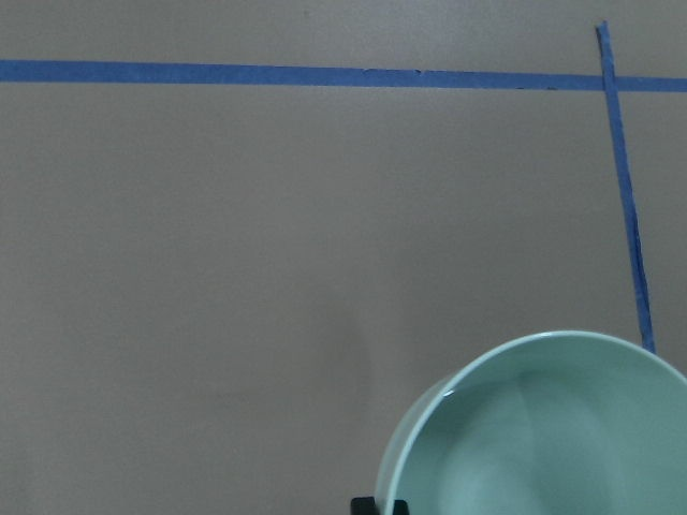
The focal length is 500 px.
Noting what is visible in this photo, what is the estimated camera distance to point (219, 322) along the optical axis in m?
0.230

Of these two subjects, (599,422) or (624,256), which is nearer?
(599,422)

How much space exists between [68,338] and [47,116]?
96 millimetres

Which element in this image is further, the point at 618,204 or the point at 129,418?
the point at 618,204

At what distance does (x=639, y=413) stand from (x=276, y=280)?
6.45 inches

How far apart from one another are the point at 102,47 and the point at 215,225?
0.093 meters

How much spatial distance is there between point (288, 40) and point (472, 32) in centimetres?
10.9

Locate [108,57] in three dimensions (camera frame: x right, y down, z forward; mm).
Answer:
(-106, -91, 224)

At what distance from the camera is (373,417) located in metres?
0.248

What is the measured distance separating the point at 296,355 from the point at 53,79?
16.3 centimetres

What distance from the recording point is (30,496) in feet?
0.662

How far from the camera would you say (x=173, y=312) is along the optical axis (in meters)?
0.224

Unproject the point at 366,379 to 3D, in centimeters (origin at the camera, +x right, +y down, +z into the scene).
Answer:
(1.1, 5.9, 24.9)

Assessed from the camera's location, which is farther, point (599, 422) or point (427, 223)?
point (427, 223)

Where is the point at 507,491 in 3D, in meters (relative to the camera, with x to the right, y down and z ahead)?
(0.073, 0.103, 0.222)

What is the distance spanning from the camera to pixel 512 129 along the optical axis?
0.945 ft

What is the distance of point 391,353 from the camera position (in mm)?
254

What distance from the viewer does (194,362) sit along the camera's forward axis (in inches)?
8.87

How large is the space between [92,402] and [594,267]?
277 millimetres

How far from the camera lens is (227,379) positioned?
229 millimetres

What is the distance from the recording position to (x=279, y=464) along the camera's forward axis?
0.233 m

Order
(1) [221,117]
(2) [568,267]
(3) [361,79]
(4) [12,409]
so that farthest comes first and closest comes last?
1. (2) [568,267]
2. (3) [361,79]
3. (1) [221,117]
4. (4) [12,409]

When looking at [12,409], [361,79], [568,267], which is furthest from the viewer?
[568,267]
